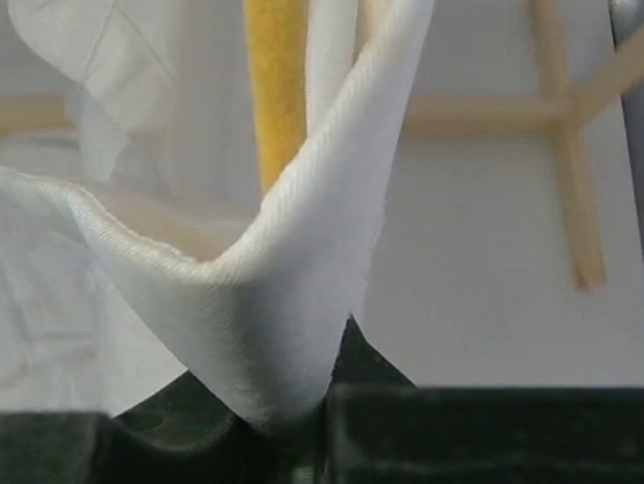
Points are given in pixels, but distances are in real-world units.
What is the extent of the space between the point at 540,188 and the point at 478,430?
51.1 centimetres

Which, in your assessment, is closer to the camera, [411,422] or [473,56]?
[411,422]

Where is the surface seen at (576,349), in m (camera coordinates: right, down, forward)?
(0.192, 0.081, 0.484)

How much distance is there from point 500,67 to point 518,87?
0.023 m

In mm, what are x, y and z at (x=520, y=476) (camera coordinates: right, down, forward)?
(10, 12, 32)

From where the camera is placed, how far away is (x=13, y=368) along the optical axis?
426 millimetres

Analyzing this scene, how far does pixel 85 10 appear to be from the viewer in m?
0.175

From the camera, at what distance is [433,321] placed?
0.474 m

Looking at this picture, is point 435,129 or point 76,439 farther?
point 435,129

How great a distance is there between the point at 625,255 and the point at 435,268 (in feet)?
0.524

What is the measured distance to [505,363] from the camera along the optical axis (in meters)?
0.473

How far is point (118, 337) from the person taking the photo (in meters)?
0.434

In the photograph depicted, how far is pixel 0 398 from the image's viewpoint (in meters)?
0.420

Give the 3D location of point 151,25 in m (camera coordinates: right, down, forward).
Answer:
(-0.046, -0.059, 0.173)

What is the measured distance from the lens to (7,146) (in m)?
0.459

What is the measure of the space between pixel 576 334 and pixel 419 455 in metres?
0.496

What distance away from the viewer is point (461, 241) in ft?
1.614

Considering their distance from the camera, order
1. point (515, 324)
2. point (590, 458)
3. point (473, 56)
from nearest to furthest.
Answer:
1. point (590, 458)
2. point (515, 324)
3. point (473, 56)

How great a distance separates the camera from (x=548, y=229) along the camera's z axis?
1.657 feet

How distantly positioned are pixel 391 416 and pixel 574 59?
1.905 feet

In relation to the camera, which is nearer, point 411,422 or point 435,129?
point 411,422

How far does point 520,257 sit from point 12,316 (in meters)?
0.369

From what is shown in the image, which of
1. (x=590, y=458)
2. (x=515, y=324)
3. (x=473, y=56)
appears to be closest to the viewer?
(x=590, y=458)
